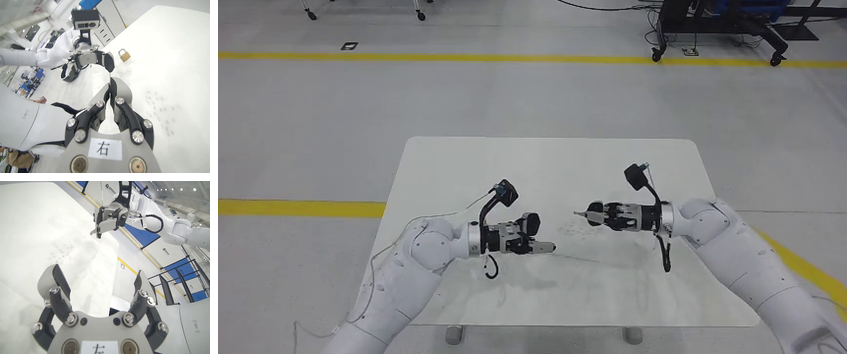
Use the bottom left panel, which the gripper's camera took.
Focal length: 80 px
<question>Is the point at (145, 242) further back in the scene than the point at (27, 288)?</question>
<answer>yes</answer>
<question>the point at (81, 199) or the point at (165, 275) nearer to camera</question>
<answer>point at (81, 199)</answer>
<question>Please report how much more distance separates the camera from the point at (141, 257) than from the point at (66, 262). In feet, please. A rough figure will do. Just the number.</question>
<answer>9</answer>
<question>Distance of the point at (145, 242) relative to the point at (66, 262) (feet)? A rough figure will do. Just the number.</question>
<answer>11</answer>
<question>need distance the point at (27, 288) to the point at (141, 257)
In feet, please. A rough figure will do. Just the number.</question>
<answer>11</answer>
